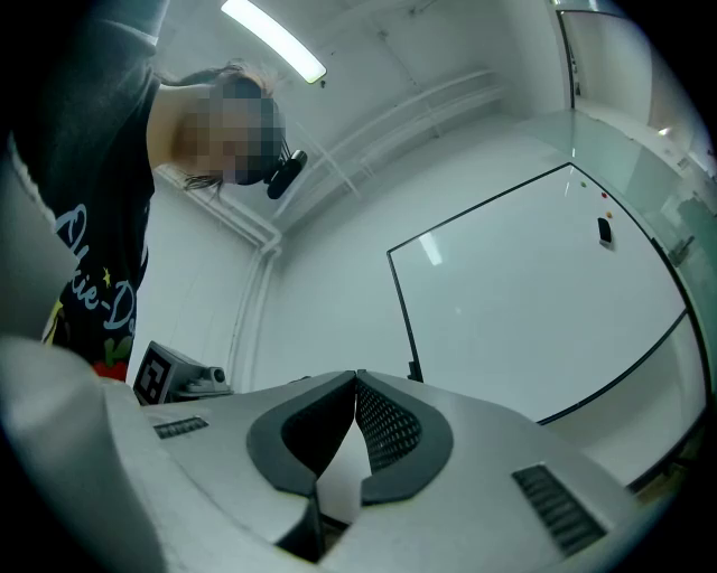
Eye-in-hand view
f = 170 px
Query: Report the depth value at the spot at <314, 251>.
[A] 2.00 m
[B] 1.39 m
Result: [A]
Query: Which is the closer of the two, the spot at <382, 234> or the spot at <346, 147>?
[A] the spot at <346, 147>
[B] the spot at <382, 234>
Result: [B]
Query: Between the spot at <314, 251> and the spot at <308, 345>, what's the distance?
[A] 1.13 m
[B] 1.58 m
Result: [A]
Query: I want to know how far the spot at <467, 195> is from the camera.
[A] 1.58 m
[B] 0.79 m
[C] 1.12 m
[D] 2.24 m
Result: [C]
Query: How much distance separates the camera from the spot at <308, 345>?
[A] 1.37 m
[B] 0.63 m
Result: [A]
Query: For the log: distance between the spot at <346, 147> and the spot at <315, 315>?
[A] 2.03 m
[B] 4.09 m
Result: [A]
